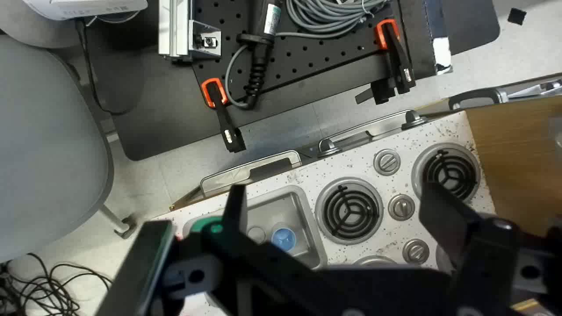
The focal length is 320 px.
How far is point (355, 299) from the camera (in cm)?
7.5
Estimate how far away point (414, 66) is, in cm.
48.2
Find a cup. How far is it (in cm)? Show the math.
Location: (283, 238)
Opposite edges: (274, 232), (295, 244)
Size in the image = √((295 − 274)² + (244 − 232)²) = 24 px
True size ≈ 5.3 cm
Distance from the camera = focal length × true size / size in the image = 320 × 5.3 / 24 = 70.7 cm
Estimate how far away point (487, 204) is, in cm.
62.7
